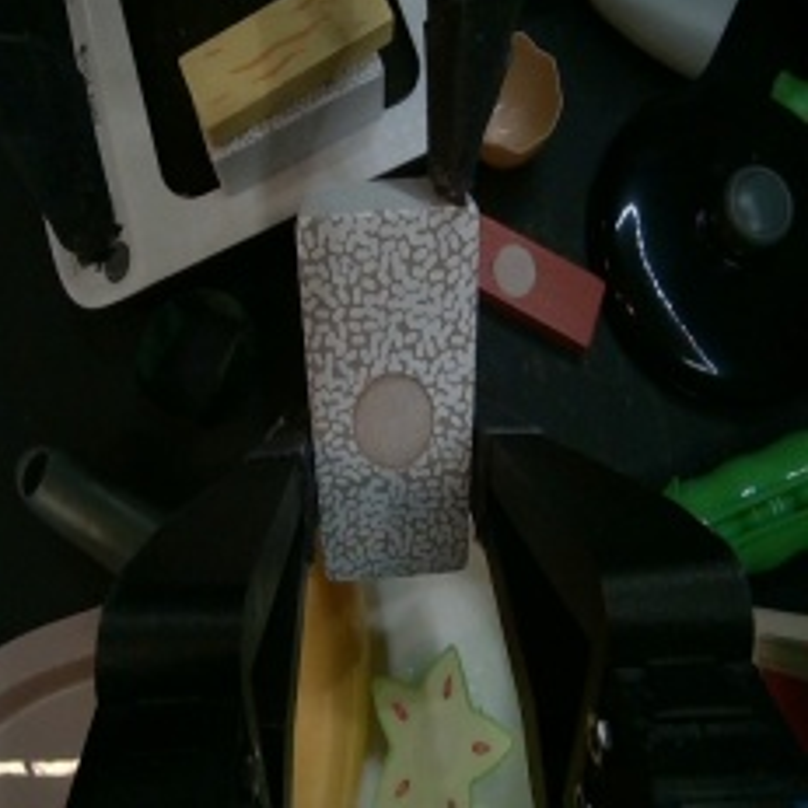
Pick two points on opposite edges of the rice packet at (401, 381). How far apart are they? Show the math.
Actual span ≈ 3.6 cm
Opposite edges: (309, 381), (473, 381)
Span in the image = 473 - 309 = 164 px
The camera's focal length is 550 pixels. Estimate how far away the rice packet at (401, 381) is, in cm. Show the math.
Distance = focal length × actual span / span in the image = 550 × 3.6 / 164 = 12.1 cm
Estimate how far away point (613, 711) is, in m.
0.072
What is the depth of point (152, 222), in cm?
22.0
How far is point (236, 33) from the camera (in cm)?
19.7
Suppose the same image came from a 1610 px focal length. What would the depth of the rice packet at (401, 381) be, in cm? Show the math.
Distance = focal length × actual span / span in the image = 1610 × 3.6 / 164 = 35.3 cm
